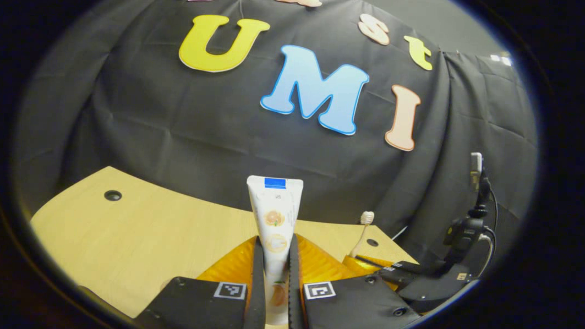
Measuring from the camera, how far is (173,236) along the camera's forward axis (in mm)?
314

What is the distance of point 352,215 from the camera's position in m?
0.84

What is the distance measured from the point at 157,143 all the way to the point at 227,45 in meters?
0.53

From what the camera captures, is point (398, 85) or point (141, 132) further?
point (398, 85)

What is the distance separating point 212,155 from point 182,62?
450mm

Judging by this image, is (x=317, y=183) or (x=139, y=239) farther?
(x=317, y=183)

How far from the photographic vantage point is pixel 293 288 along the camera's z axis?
0.07 meters

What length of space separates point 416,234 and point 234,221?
3.261 ft

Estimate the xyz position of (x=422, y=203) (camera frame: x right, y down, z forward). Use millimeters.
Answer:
(804, 275, 836)

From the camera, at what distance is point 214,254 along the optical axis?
1.057 feet

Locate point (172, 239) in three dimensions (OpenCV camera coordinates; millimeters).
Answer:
(-272, 203, 305)

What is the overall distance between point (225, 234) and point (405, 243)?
102.0 cm

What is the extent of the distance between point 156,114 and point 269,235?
2.343ft

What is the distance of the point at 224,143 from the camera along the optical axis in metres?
0.62

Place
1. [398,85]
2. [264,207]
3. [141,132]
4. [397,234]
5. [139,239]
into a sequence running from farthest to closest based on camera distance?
1. [397,234]
2. [398,85]
3. [141,132]
4. [139,239]
5. [264,207]

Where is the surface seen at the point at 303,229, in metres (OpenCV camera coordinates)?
(0.041, 0.251, 0.566)

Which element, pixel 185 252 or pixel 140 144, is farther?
pixel 140 144

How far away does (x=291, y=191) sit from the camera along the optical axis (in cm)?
10.9

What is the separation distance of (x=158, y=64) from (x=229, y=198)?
28.41 inches

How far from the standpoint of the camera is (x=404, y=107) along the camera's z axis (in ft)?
2.29

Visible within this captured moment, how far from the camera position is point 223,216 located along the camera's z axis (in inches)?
19.03

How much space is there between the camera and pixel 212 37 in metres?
0.47

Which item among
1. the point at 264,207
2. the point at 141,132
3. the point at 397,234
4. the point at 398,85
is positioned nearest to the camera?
the point at 264,207
